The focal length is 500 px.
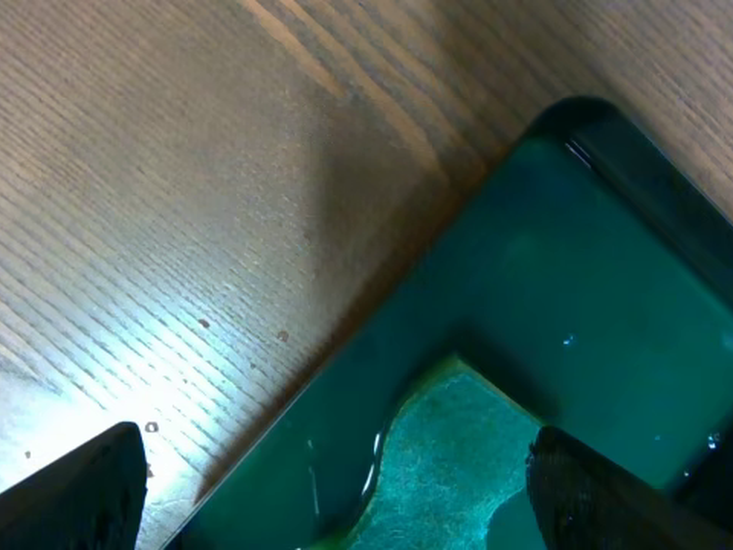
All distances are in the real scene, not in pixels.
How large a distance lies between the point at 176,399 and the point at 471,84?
0.20m

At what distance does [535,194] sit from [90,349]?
0.702 ft

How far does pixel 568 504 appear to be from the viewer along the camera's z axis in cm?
8.2

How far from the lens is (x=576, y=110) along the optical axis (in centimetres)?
23.5

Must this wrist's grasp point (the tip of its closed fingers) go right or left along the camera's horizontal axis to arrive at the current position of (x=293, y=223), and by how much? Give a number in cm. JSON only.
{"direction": "left", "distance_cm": 2.6}

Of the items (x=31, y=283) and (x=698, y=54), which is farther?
(x=698, y=54)

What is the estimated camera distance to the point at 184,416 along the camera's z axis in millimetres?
221

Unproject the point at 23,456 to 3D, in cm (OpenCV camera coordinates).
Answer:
(-15.4, 8.1, 21.2)

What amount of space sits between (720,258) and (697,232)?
0.058ft

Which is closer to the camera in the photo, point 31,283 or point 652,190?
point 31,283

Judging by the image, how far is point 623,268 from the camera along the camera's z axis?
0.801 ft

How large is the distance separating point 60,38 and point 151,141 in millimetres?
57

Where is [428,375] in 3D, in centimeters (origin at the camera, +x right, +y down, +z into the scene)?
(2.6, 4.3, 21.7)

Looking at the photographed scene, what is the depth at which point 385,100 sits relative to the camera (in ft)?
0.73

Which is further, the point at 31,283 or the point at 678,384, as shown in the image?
the point at 678,384

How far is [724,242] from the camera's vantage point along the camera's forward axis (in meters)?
0.25

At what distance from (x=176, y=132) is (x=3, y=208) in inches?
3.20

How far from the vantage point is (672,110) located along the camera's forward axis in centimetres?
24.4

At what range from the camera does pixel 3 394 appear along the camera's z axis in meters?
0.21

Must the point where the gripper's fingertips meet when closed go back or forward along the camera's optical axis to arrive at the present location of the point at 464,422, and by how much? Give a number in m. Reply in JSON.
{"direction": "forward", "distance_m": 0.114}

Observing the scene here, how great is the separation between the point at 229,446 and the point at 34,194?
0.463ft

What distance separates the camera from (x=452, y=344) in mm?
234

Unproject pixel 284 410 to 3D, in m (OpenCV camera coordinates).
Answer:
(-0.038, 0.062, 0.225)

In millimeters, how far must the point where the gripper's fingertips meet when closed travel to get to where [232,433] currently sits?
146

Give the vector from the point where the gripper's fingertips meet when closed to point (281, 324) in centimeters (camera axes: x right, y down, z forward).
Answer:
(-3.2, -1.1, 12.9)
